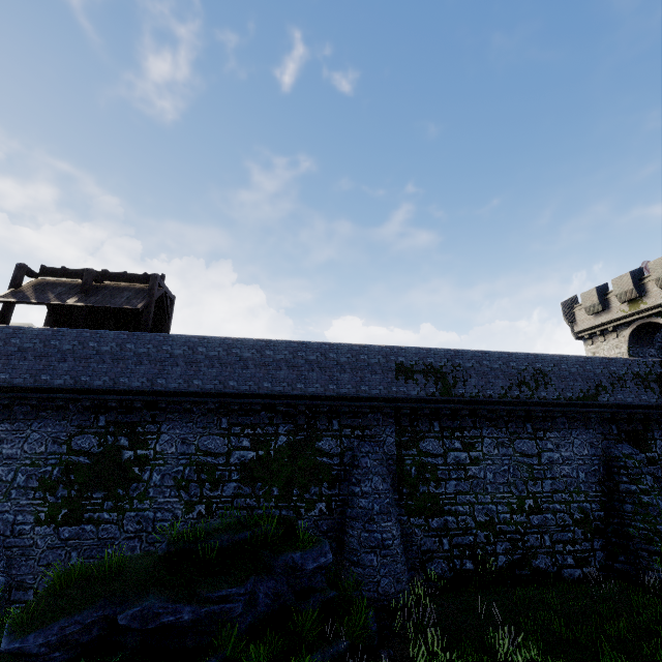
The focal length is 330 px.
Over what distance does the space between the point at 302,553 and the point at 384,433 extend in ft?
22.2

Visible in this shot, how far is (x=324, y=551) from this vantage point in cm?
1060

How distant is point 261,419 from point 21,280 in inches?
518

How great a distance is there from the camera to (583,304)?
25.8m

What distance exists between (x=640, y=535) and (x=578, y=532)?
239 centimetres

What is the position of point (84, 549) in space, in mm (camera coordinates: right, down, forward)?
(-9427, 8360, 12648)

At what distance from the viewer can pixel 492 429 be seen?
16516mm

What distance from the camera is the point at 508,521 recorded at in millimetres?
15336

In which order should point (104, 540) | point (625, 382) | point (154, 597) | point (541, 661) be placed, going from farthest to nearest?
point (625, 382) → point (104, 540) → point (541, 661) → point (154, 597)

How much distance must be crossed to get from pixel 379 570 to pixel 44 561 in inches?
492

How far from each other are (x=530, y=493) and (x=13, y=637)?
18.8m

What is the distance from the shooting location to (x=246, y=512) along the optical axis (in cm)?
1384

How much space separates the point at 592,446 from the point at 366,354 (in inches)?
500

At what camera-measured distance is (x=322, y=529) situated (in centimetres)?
1409

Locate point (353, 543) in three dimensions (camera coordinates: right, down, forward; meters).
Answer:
(0.88, 8.43, 13.13)

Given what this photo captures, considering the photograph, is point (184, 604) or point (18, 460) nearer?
point (184, 604)

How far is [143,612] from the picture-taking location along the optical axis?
7.74m

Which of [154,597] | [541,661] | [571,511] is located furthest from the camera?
[571,511]

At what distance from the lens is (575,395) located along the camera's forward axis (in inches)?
677

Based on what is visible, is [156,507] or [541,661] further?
[156,507]

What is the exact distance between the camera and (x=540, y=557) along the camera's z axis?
15.1m

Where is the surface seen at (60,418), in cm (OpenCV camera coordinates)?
(-1113, 360, 1362)

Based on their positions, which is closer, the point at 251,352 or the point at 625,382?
the point at 251,352
